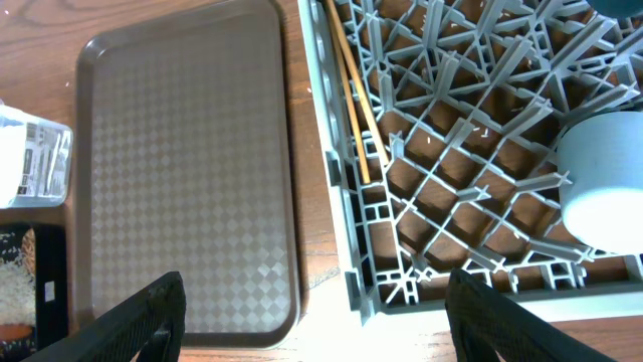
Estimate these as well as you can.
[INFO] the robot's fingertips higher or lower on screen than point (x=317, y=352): Higher.
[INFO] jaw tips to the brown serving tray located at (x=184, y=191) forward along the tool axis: 286 millimeters.
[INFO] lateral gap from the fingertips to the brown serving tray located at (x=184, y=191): 167 millimeters left.
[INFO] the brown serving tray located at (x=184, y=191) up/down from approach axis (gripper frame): 109 millimeters down.
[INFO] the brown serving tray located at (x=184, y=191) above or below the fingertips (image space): Above.
